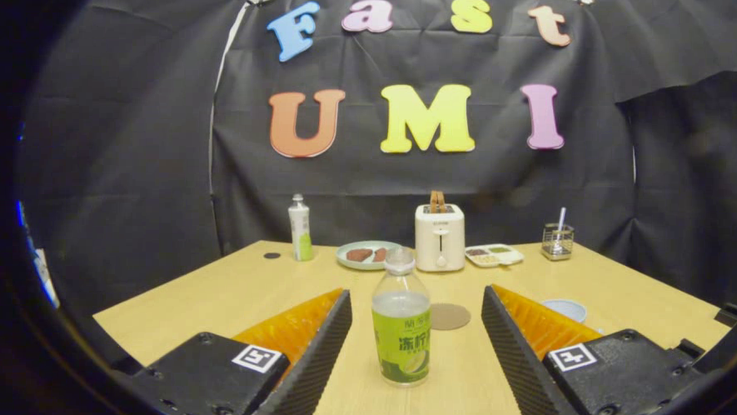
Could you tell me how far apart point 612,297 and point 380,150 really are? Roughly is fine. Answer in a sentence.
My estimate is 84 centimetres.
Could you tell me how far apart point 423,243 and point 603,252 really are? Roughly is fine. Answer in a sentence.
My estimate is 84 centimetres.
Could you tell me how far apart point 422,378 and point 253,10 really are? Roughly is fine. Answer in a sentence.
My estimate is 158 centimetres.
